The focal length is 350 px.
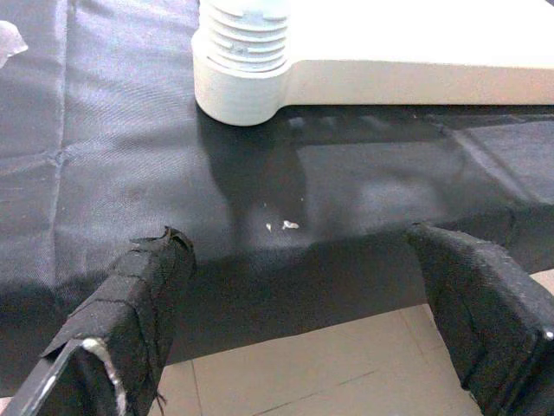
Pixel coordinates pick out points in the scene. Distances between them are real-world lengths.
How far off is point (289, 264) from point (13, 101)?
180mm

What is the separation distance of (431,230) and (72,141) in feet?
0.600

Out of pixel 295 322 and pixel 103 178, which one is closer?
pixel 103 178

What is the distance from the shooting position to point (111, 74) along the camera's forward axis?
22.6cm

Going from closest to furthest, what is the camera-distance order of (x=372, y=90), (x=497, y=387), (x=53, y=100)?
(x=497, y=387) < (x=53, y=100) < (x=372, y=90)

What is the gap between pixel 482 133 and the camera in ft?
0.894

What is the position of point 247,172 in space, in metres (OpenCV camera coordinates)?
(-0.019, -0.020, 0.196)

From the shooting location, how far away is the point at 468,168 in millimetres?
241

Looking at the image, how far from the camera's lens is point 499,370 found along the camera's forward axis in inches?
2.69

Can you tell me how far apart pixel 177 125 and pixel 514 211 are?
0.218 meters

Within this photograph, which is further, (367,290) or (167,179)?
(367,290)

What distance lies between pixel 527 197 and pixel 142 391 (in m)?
0.257

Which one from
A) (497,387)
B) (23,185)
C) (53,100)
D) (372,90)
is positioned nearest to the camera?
(497,387)

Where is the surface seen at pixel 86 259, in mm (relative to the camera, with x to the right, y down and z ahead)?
(-84, 22, 152)

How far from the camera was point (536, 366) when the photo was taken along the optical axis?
62 mm

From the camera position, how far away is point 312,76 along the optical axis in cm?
21.8

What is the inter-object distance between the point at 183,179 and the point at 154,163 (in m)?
0.019

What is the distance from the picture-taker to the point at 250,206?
0.183 metres

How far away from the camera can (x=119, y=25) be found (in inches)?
10.28

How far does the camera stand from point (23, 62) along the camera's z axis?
22.0cm

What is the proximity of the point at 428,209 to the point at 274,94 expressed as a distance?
111 millimetres

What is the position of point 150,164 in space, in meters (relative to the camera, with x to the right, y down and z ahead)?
(-0.070, -0.023, 0.188)

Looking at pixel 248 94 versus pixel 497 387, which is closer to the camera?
pixel 497 387
